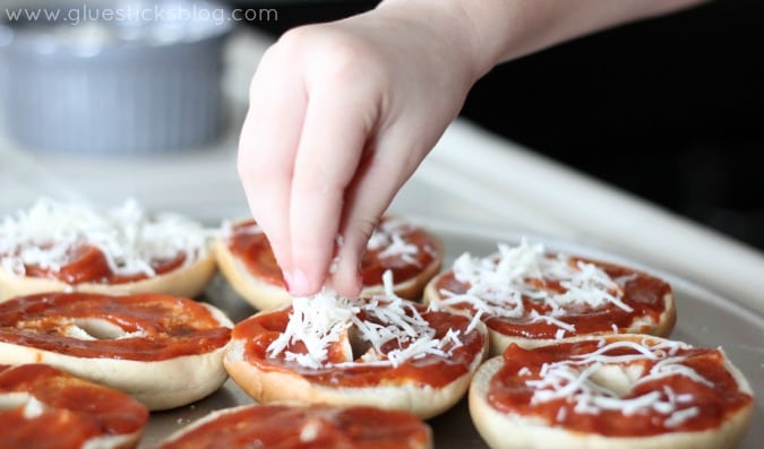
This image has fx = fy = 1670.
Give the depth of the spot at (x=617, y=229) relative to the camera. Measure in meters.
0.838 meters.
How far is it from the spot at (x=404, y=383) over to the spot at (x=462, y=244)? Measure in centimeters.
20.4 centimeters.
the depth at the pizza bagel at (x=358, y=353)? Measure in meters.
0.630 meters.
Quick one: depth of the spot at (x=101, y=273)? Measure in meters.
0.698 meters.
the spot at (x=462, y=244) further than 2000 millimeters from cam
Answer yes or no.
No.
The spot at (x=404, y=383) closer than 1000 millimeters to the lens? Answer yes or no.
Yes.
